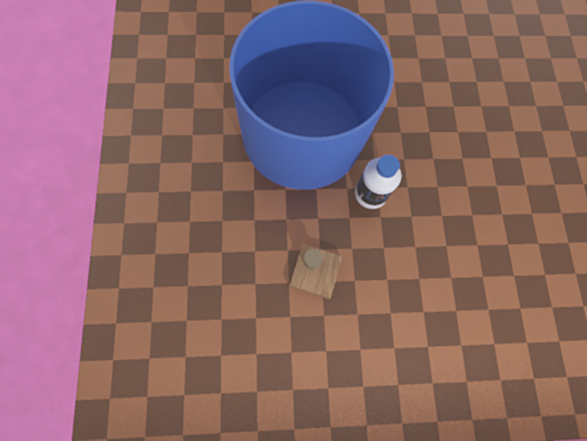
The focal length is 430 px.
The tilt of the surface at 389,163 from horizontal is 0°.
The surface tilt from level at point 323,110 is 0°.
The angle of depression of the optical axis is 72°.
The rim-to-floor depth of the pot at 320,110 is 0.17 m.
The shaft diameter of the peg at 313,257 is 0.03 m.
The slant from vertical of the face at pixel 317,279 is 90°.
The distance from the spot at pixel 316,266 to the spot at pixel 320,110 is 0.28 m.
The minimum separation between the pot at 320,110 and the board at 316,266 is 0.09 m.
